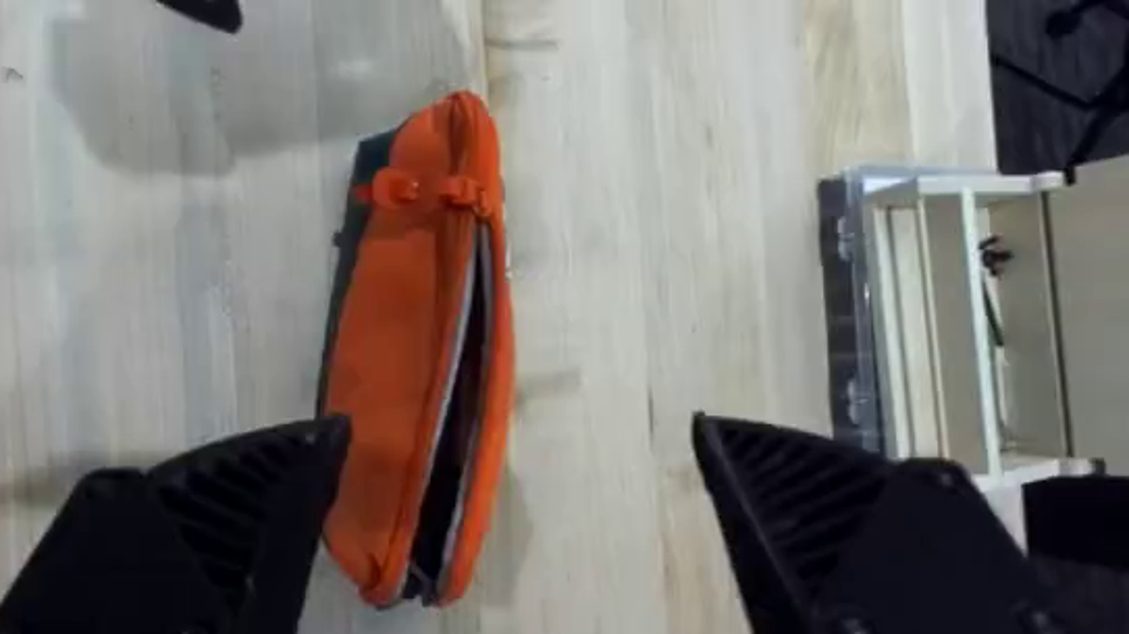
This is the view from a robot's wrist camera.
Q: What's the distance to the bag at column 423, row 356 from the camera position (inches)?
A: 12.6in.
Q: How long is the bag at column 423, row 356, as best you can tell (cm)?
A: 22.5cm.
